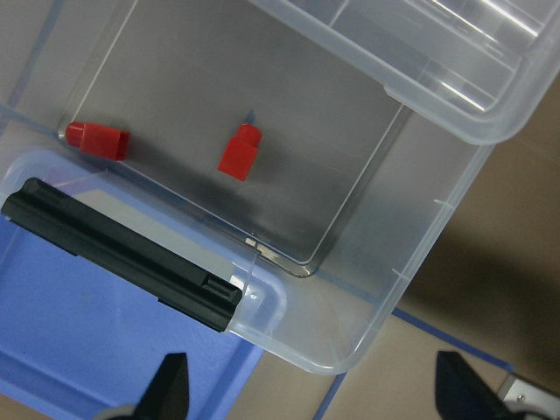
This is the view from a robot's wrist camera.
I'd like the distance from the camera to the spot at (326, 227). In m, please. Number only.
0.471
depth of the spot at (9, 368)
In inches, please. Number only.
18.2
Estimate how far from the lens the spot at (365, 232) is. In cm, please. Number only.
47.4
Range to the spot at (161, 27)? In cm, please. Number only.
43.6
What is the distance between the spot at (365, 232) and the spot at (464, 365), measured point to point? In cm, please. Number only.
34.3
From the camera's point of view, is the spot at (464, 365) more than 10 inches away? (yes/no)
no
